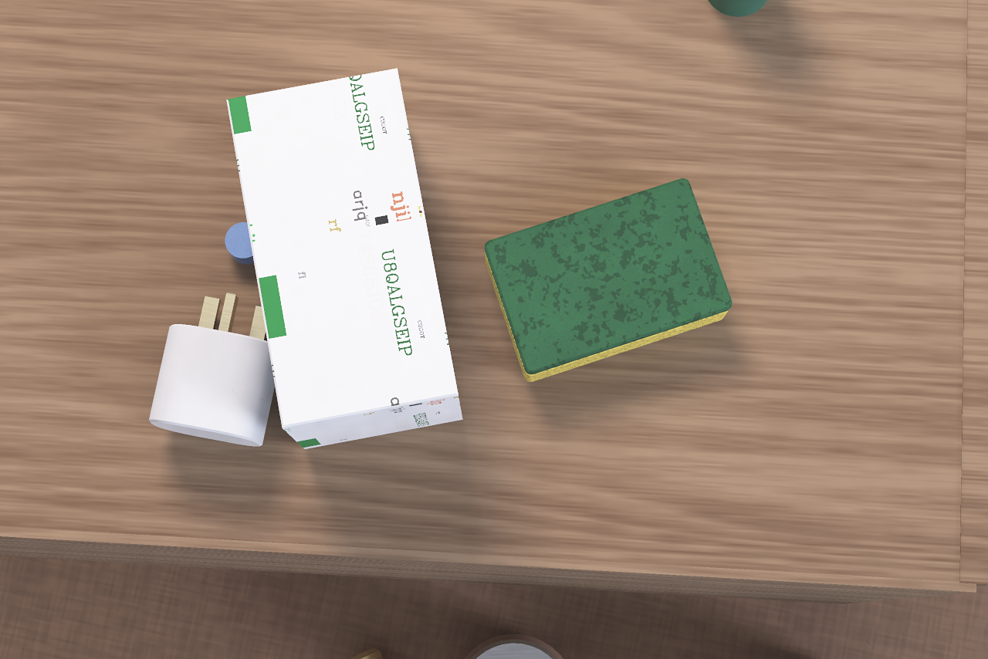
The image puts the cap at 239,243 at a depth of 76.4cm.
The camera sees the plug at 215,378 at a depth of 72.7cm.
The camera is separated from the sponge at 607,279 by 74.4cm.
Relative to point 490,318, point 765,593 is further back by 15.3cm.
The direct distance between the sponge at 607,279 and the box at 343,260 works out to 11.7cm.
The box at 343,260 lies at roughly 69.3cm from the camera.
